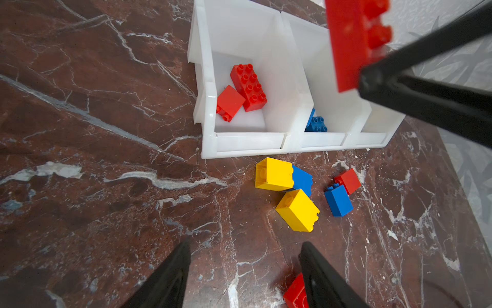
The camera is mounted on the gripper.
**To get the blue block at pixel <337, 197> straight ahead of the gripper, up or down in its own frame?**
down

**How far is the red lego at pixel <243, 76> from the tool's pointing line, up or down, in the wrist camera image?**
up by 6.8 centimetres

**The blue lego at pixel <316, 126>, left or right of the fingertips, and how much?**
right by 12.4 centimetres

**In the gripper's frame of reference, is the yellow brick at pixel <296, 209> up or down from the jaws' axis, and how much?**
down by 6.7 centimetres

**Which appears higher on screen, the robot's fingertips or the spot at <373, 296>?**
the robot's fingertips

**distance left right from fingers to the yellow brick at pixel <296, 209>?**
right by 6.5 centimetres

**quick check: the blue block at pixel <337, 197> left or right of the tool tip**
right

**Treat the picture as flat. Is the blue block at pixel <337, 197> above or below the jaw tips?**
above

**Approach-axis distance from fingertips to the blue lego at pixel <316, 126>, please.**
approximately 21.7 centimetres

